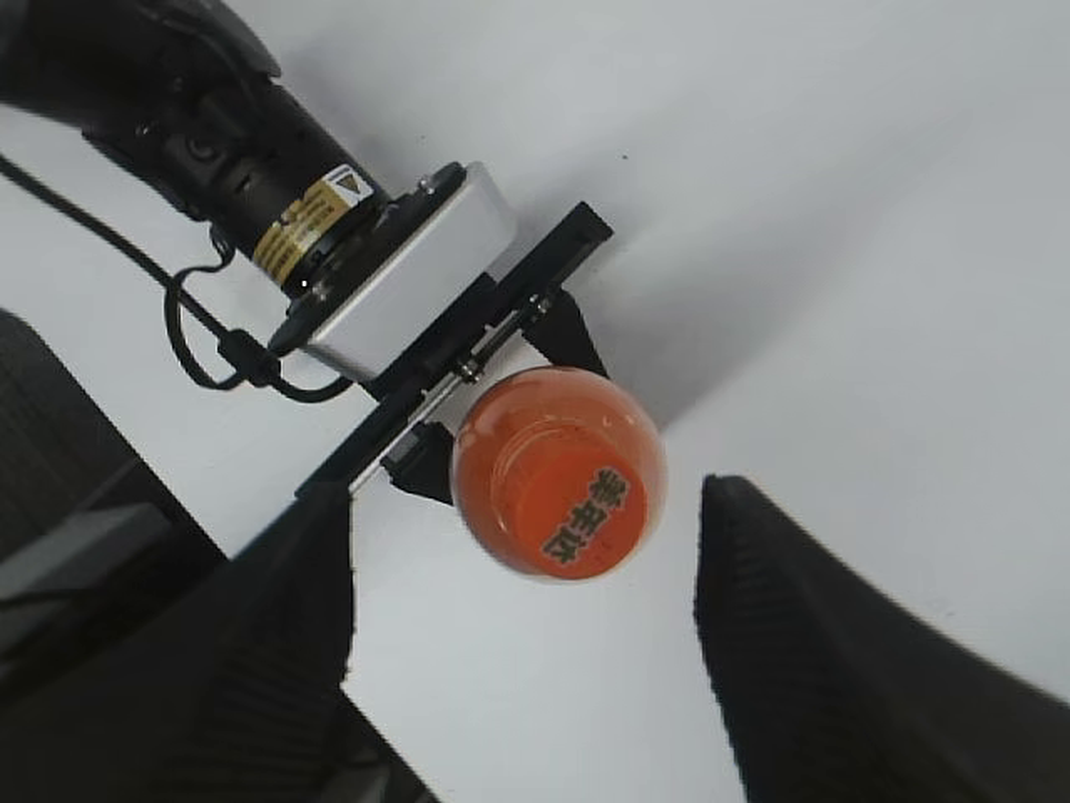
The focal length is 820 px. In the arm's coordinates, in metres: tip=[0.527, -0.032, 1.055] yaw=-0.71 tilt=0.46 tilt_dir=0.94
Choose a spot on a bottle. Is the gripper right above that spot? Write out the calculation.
Bottle: pixel (559, 455)
Where the gripper would land: (535, 502)
Error right in the image: about 0.005 m
Error up in the image: about 0.010 m
Image right, in the arm's axes = (cos(yaw), sin(yaw)) = (cos(-0.71), sin(-0.71)) = (0.758, -0.652)
Image up, in the arm's axes = (-sin(yaw), cos(yaw)) = (0.652, 0.758)
Move = error right * image right + error up * image up = 0.005 * (0.758, -0.652) + 0.010 * (0.652, 0.758) = (0.010, 0.004) m
Goal = tip + move = (0.527, -0.032) + (0.010, 0.004) = (0.537, -0.028) m
Distance to move = sqrt(0.010^2 + 0.004^2) = 0.011 m
Lined up (within 0.02 m)? 0.011 < 0.02, so yes
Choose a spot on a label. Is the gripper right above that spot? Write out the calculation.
Label: pixel (340, 191)
Where the gripper would land: (535, 502)
Error right in the image: about -0.071 m
Error up in the image: about 0.096 m
Image right, in the arm's axes = (cos(yaw), sin(yaw)) = (cos(-0.71), sin(-0.71)) = (0.758, -0.652)
Image up, in the arm's axes = (-sin(yaw), cos(yaw)) = (0.652, 0.758)
Move = error right * image right + error up * image up = -0.071 * (0.758, -0.652) + 0.096 * (0.652, 0.758) = (0.009, 0.119) m
Goal = tip + move = (0.527, -0.032) + (0.009, 0.119) = (0.536, 0.087) m
Distance to move = sqrt(0.009^2 + 0.119^2) = 0.119 m
Lined up (within 0.02 m)? 0.119 >= 0.02, so no
